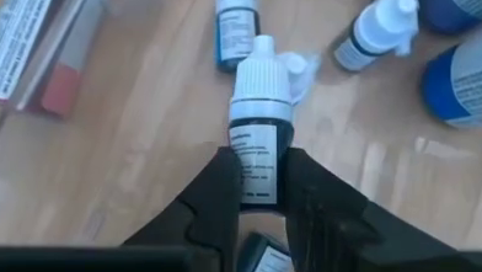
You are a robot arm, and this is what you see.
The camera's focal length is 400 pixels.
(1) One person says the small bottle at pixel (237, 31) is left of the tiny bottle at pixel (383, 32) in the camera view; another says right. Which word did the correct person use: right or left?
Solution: left
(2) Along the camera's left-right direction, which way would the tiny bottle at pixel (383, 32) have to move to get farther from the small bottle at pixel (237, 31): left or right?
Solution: right
